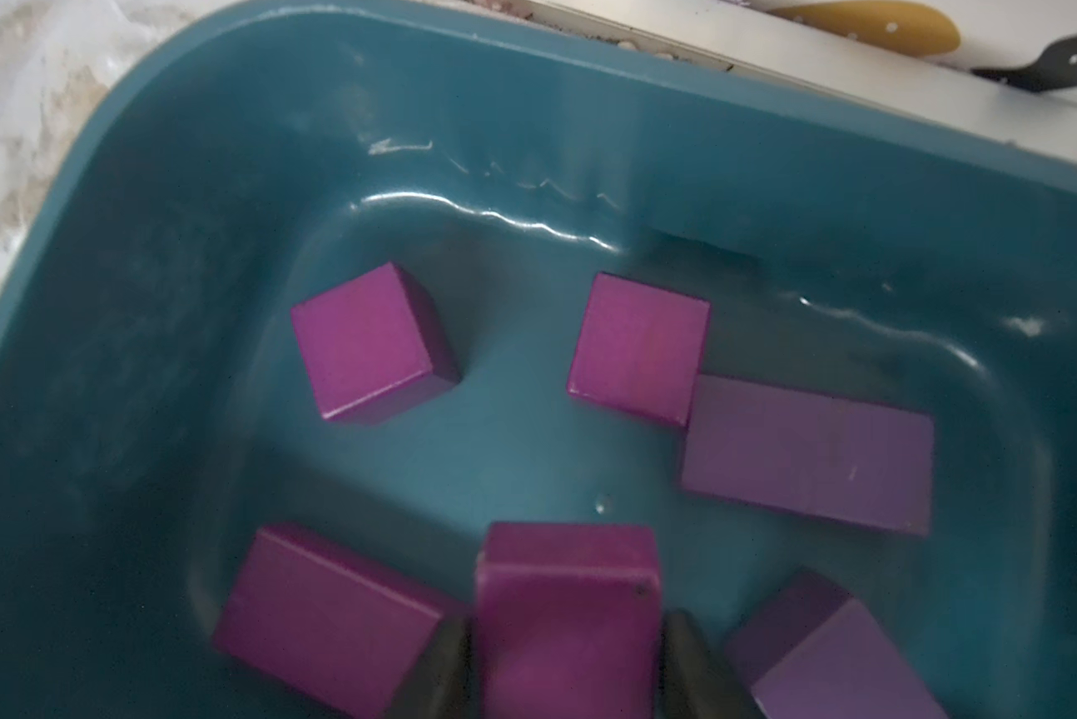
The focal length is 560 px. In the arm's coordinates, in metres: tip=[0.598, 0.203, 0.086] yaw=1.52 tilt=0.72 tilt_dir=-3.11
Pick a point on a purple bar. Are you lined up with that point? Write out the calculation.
Purple bar: pixel (852, 711)
Spot straight below the gripper: (570, 643)
Offset right in the picture ~ 0.057 m
Offset up in the picture ~ -0.018 m
Picture right, in the arm's axes = (cos(yaw), sin(yaw)) = (cos(1.52), sin(1.52)) = (0.051, 0.999)
Picture up, in the arm's axes = (-sin(yaw), cos(yaw)) = (-0.999, 0.051)
Move = offset right * picture right + offset up * picture up = 0.057 * (0.051, 0.999) + (-0.018) * (-0.999, 0.051) = (0.021, 0.056) m
New position = tip + move = (0.598, 0.203) + (0.021, 0.056) = (0.619, 0.259) m
Distance to move = sqrt(0.021**2 + 0.056**2) = 0.060 m
Lined up (within 0.02 m)? 0.060 >= 0.02, so no
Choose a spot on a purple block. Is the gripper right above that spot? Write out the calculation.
Purple block: pixel (569, 582)
Spot straight below the gripper: (570, 643)
Offset right in the picture ~ 0.000 m
Offset up in the picture ~ 0.011 m
Picture right, in the arm's axes = (cos(yaw), sin(yaw)) = (cos(1.52), sin(1.52)) = (0.051, 0.999)
Picture up, in the arm's axes = (-sin(yaw), cos(yaw)) = (-0.999, 0.051)
Move = offset right * picture right + offset up * picture up = 0.000 * (0.051, 0.999) + 0.011 * (-0.999, 0.051) = (-0.011, 0.001) m
New position = tip + move = (0.598, 0.203) + (-0.011, 0.001) = (0.587, 0.204) m
Distance to move = sqrt((-0.011)**2 + 0.001**2) = 0.011 m
Lined up (within 0.02 m)? 0.011 < 0.02, so yes
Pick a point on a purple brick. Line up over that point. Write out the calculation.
Purple brick: pixel (325, 621)
Spot straight below the gripper: (570, 643)
Offset right in the picture ~ -0.063 m
Offset up in the picture ~ -0.007 m (measured parallel to the ground, though from here the point appears above the landing spot)
Picture right, in the arm's axes = (cos(yaw), sin(yaw)) = (cos(1.52), sin(1.52)) = (0.051, 0.999)
Picture up, in the arm's axes = (-sin(yaw), cos(yaw)) = (-0.999, 0.051)
Move = offset right * picture right + offset up * picture up = -0.063 * (0.051, 0.999) + (-0.007) * (-0.999, 0.051) = (0.004, -0.063) m
New position = tip + move = (0.598, 0.203) + (0.004, -0.063) = (0.602, 0.140) m
Distance to move = sqrt(0.004**2 + (-0.063)**2) = 0.063 m
Lined up before the move (within 0.02 m)? 0.063 >= 0.02, so no
